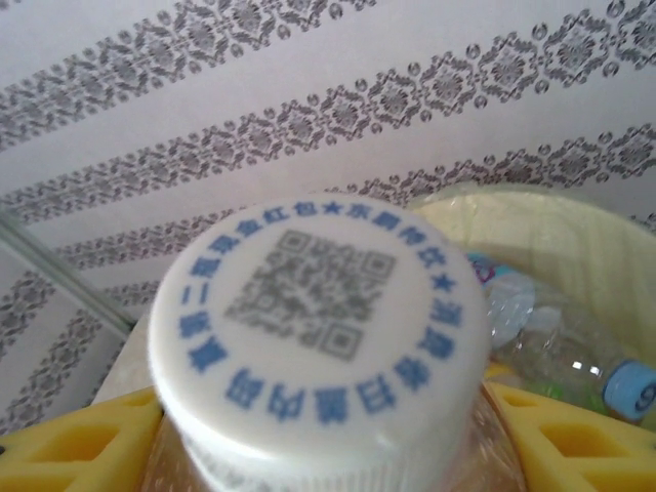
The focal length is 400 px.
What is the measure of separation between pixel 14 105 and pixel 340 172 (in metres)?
0.46

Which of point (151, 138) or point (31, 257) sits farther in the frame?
point (31, 257)

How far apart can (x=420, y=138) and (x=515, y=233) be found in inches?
6.97

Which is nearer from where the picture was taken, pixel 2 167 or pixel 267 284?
pixel 267 284

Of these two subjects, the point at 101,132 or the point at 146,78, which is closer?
the point at 146,78

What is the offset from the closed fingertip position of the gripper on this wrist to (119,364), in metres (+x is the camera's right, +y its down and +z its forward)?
(-0.445, 0.208, 0.758)

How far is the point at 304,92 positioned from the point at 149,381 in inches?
24.86

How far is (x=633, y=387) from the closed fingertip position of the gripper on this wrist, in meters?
0.23

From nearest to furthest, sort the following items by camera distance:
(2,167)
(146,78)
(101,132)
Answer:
(146,78)
(101,132)
(2,167)

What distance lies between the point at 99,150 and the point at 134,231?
16.9cm

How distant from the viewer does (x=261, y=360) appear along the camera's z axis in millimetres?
58

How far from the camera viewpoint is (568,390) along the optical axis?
279mm

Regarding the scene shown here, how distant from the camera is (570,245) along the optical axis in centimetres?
33.3

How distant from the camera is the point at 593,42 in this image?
374 millimetres

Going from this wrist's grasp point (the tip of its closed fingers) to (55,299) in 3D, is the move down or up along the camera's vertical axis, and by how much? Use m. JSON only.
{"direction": "down", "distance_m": 0.068}

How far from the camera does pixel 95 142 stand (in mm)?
581

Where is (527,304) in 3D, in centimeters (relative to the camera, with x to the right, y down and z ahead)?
(15.8, 4.3, 31.8)

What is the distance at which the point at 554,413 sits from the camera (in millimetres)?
74

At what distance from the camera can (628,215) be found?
0.50m

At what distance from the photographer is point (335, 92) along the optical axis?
0.46 metres

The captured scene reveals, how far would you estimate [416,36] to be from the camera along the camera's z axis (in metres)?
0.40

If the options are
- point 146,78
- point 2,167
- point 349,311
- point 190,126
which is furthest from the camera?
point 2,167

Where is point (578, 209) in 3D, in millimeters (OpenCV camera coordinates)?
(193, -31, 309)

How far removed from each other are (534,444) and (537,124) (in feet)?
1.50

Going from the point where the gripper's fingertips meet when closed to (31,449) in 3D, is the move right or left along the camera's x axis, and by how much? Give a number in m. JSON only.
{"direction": "left", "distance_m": 0.049}

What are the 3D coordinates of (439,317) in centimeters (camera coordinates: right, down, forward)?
(1.7, 1.0, 6.3)

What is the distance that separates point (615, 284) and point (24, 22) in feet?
2.18
